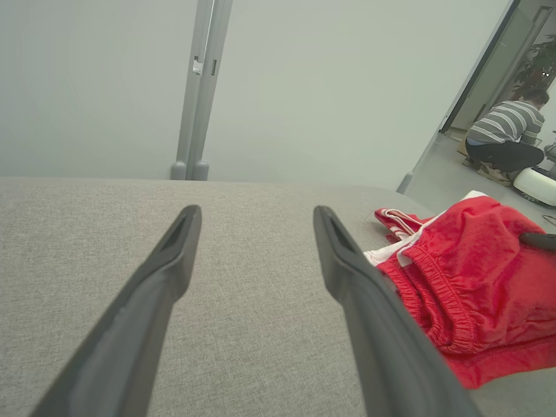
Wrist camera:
Operator: Depth of point 292,362 from the viewer?
A) 4.9 inches
B) 8.4 inches
Robot: B)
Operator: depth check: the shorts at 480,278 vs point 92,185, which is farther
A) the shorts at 480,278
B) point 92,185
Robot: B)
Operator: If you stretched a string from the person at 508,130 straight to the shorts at 480,278, how long would it be?
A) 56.6 inches
B) 112.9 inches
C) 450.2 inches
D) 225.5 inches
Robot: B)
Operator: What depth would a depth sensor at the camera report for the person at 508,130?
A) 96.3 inches
B) 199.2 inches
C) 138.5 inches
Robot: A)
Operator: Check: point 54,36 nearer than 10 inches to camera?
A) Yes
B) No
Robot: B)
Operator: What's the depth to point 169,114?
A) 24.0 inches
B) 15.6 inches
C) 36.8 inches
Robot: A)
Operator: What's farther from the viewpoint: point 537,235 or point 217,101?
A) point 537,235
B) point 217,101
Robot: B)
Operator: Point 92,185 is how far from point 537,235?
A) 6.9 inches
B) 18.0 inches
C) 11.1 inches
Robot: B)
